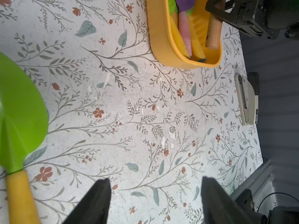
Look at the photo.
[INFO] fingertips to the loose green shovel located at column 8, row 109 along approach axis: 0.081 meters.
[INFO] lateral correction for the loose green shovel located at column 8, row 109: Left.
